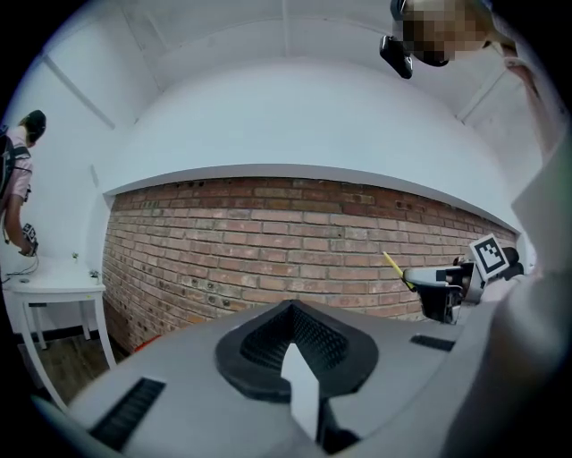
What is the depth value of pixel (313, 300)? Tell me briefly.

Somewhere near 0.52 m.

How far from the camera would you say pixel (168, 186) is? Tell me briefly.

The camera is 0.68 m from pixel (168, 186).

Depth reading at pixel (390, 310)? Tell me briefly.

Somewhere near 0.48 m.

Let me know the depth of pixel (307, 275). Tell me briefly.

Its depth is about 0.54 m.

